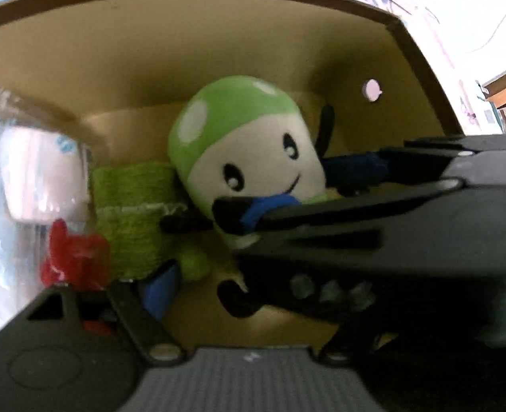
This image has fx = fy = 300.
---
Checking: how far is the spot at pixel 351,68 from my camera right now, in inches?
around 8.7 in

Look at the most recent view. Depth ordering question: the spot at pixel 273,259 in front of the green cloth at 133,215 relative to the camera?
yes

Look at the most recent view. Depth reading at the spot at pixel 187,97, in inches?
around 8.1 in

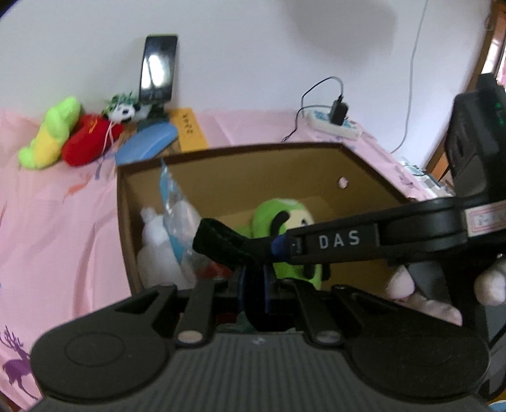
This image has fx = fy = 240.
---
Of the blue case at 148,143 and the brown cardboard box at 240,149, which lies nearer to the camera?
the brown cardboard box

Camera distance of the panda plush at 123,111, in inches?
around 15.7 in

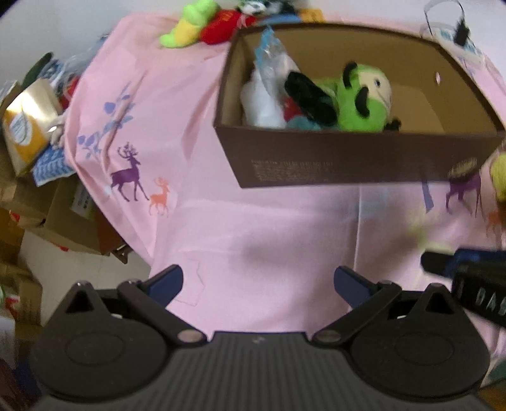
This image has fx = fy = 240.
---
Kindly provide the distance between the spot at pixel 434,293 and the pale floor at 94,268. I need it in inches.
around 60.1 in

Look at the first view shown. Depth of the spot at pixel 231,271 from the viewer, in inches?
around 7.6 in

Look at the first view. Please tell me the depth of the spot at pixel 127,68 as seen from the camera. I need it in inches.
around 5.9 in

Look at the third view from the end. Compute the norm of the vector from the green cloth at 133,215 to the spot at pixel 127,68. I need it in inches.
around 3.4 in

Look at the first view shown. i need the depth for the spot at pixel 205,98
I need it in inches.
around 6.0 in

